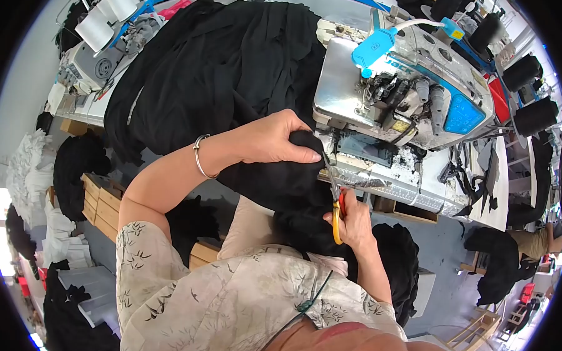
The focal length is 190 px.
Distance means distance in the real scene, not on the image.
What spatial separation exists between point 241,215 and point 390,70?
19.72 inches

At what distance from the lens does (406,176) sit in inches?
15.23

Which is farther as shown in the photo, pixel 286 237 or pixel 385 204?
pixel 385 204

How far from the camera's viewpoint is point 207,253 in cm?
63.3

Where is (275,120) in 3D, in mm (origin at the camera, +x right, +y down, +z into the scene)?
(-6, -66, 225)

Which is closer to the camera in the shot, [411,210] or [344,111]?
[344,111]

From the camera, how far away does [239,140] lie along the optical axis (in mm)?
219

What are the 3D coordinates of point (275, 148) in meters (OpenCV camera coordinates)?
(-0.006, -0.032, 0.223)

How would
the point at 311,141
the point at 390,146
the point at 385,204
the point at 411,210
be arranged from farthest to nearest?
the point at 385,204 > the point at 411,210 > the point at 390,146 > the point at 311,141

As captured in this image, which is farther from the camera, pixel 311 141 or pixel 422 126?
pixel 422 126

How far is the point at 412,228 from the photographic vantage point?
1.12m

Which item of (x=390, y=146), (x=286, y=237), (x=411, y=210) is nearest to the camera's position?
(x=390, y=146)

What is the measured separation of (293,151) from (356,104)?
0.582 ft

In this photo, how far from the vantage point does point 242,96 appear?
35.6cm

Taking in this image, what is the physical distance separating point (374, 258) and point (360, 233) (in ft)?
0.24

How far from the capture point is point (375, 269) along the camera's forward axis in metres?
0.32

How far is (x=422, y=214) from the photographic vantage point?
76.5 centimetres

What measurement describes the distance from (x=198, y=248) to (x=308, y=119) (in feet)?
1.95

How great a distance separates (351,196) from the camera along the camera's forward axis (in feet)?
1.05

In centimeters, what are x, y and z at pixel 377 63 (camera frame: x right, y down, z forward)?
(14.8, -17.4, 23.1)

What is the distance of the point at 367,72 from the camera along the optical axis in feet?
0.82

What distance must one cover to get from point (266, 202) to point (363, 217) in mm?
286

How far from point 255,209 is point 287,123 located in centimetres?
34.8
